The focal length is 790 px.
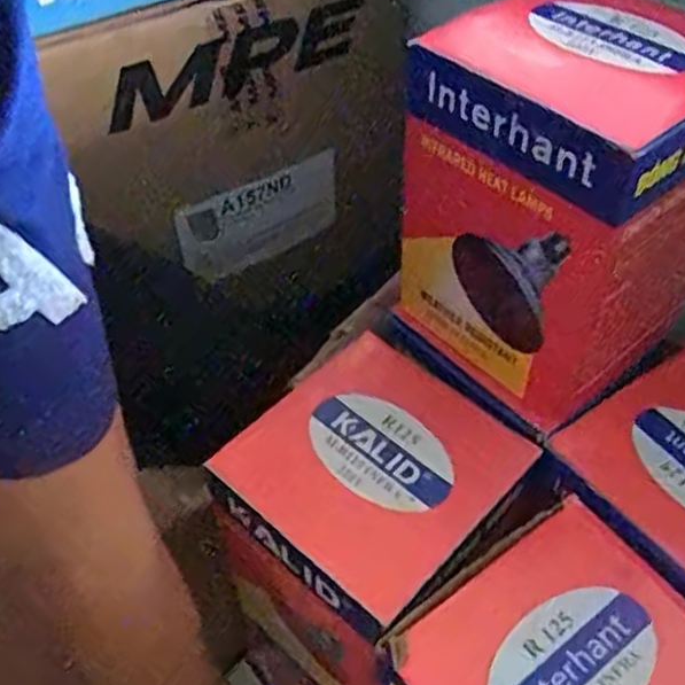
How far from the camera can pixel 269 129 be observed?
0.553 meters

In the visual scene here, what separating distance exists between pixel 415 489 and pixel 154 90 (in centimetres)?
28.6

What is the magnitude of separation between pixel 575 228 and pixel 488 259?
6.0cm

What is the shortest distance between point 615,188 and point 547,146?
32 millimetres

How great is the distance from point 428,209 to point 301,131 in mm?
213

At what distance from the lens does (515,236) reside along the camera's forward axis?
0.349m

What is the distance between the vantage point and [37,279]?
281mm

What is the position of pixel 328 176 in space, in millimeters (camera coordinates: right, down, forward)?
(-10, -126, 594)

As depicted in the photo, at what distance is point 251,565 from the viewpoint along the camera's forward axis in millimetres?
434

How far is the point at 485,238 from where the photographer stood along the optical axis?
366 millimetres

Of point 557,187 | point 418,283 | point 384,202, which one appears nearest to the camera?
point 557,187

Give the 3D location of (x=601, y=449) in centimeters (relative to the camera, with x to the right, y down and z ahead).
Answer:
(13.1, 5.4, 39.3)

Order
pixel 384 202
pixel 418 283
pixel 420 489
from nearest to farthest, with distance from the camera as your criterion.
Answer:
1. pixel 420 489
2. pixel 418 283
3. pixel 384 202

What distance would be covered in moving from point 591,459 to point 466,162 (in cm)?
16.1

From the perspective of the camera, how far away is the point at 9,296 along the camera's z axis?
0.276 m

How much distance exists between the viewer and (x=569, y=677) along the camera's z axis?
1.052 feet

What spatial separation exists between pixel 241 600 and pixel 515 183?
305 mm

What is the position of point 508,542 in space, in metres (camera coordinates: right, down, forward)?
(0.077, 0.092, 0.362)

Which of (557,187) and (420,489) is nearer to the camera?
(557,187)

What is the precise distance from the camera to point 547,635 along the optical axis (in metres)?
0.333

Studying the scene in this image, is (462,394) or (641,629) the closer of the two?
(641,629)

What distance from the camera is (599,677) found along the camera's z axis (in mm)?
320
